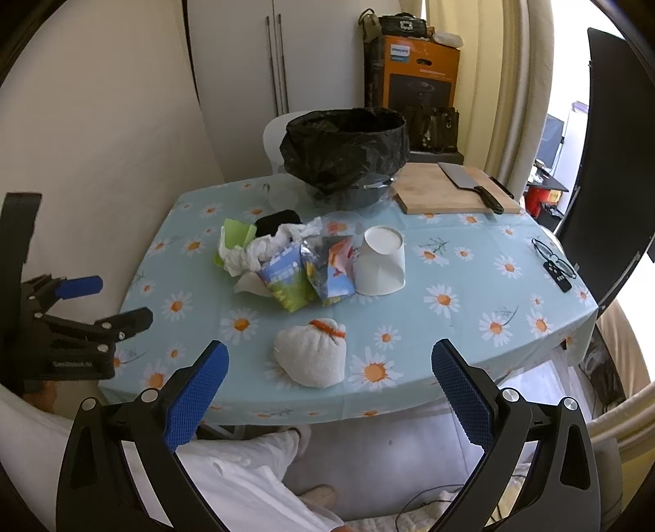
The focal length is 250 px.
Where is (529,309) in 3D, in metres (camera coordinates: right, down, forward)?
(0.352, 0.066, 0.328)

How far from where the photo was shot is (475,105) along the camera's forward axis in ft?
2.896

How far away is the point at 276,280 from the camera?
0.312 m

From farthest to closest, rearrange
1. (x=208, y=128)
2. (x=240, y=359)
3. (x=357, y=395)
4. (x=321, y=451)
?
(x=208, y=128), (x=321, y=451), (x=240, y=359), (x=357, y=395)

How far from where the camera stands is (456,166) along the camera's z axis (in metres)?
0.664

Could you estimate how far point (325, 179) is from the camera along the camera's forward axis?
427mm

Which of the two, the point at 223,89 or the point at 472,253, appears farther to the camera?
the point at 223,89

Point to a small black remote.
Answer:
(556, 278)

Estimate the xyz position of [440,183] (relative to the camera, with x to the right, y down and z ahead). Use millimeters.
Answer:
(297, -230, 582)

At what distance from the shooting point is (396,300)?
1.197 feet

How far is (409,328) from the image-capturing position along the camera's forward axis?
1.083 feet

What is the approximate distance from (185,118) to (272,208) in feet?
2.058

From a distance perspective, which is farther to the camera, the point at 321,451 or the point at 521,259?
the point at 321,451

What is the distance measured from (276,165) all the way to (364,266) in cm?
104.8

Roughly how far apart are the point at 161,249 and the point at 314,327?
415mm

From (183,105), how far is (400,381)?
3.568 ft

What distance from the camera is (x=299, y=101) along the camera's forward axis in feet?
4.080

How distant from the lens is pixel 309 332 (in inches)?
11.20
